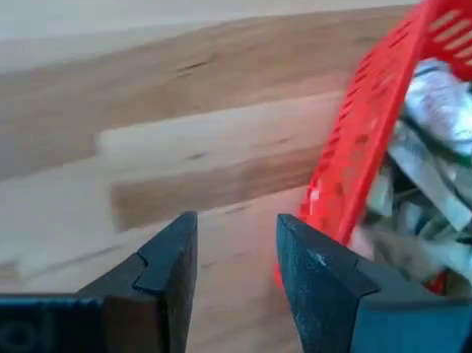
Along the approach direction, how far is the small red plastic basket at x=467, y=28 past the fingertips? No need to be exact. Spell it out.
fifty-six millimetres
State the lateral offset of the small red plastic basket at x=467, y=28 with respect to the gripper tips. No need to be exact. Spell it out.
ninety-nine millimetres right
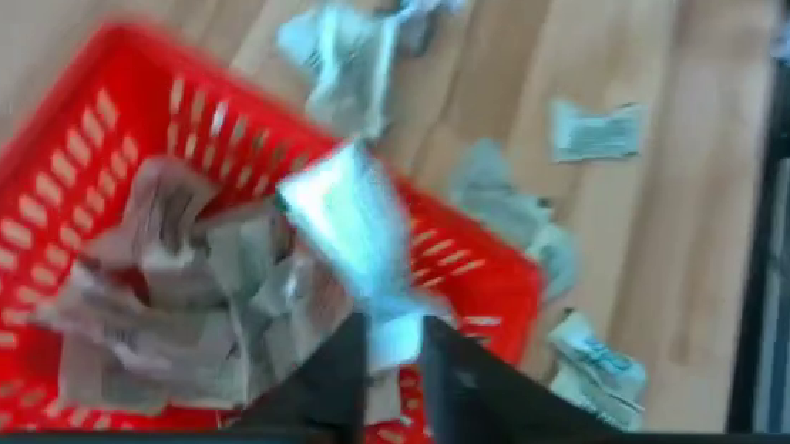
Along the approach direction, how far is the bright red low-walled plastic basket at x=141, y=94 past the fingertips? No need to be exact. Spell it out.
fifty-four millimetres
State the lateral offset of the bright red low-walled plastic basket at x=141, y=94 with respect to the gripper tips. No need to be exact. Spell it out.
seventy-seven millimetres left
